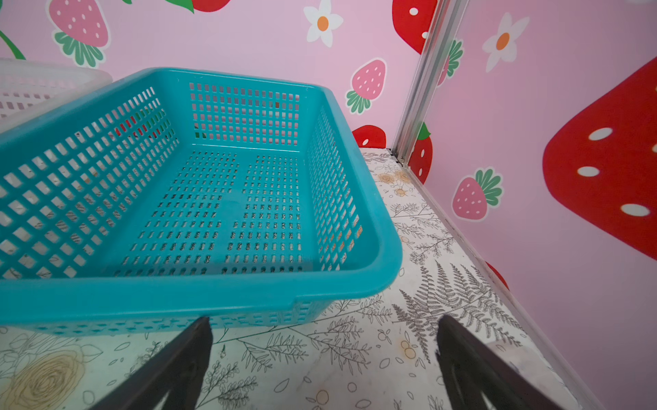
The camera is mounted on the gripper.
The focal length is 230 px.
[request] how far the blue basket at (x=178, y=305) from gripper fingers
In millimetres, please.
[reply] The straight-line distance between the gripper tips and the blue basket at (x=178, y=305) is 58 mm.
